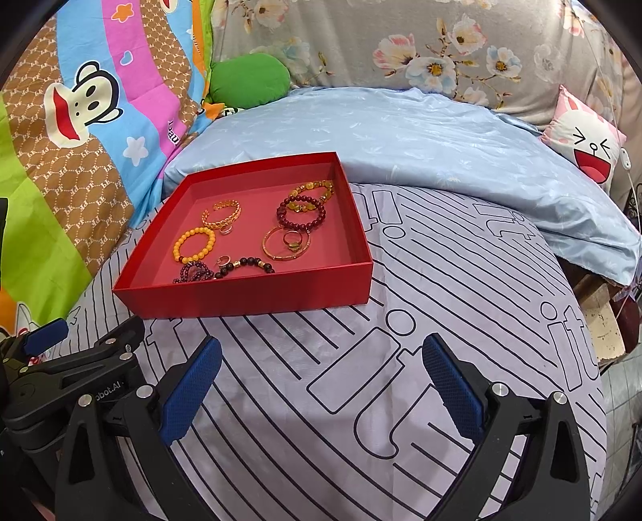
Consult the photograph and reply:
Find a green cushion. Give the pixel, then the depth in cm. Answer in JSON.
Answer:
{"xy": [251, 78], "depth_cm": 72.2}

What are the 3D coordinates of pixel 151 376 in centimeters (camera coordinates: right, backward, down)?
(-15.1, -16.7, 9.4)

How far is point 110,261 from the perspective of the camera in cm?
27.8

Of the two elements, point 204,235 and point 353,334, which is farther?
point 204,235

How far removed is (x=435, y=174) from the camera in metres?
0.327

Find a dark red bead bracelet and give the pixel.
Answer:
[301,211]

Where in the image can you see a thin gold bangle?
(286, 243)

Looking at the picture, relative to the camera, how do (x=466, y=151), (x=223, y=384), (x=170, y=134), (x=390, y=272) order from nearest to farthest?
1. (x=223, y=384)
2. (x=390, y=272)
3. (x=466, y=151)
4. (x=170, y=134)

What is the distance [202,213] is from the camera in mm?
333

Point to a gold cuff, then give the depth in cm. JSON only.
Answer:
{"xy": [222, 213], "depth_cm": 32.6}

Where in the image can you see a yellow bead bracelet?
(194, 245)

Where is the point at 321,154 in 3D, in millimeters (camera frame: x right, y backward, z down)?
(-1, -338, -170)

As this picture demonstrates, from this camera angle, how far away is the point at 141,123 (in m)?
0.334

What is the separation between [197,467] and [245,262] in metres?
0.199

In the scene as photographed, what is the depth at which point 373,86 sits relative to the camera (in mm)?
840

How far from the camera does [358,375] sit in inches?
6.64

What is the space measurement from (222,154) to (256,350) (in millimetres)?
378

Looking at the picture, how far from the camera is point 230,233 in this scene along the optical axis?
29.4cm

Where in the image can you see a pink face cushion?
[586,140]

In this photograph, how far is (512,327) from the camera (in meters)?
0.175

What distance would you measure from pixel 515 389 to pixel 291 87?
1216 millimetres

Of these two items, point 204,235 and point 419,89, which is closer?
point 204,235

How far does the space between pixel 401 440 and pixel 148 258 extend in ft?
0.998
